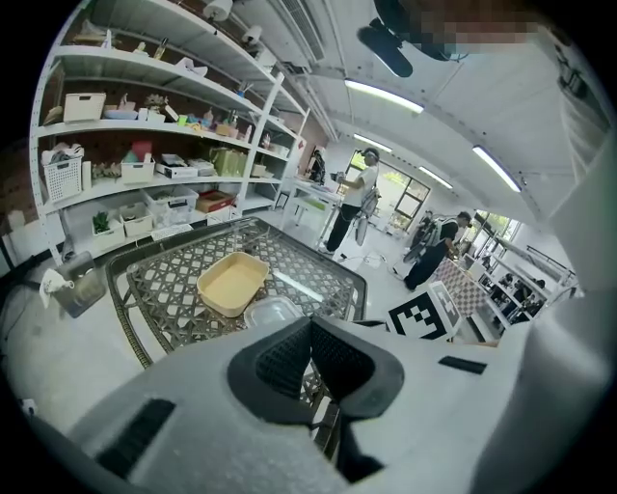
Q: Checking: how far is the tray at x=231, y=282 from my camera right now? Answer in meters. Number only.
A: 0.33
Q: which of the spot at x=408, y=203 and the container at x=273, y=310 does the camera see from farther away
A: spot at x=408, y=203
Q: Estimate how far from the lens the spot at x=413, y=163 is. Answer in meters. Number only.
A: 3.85
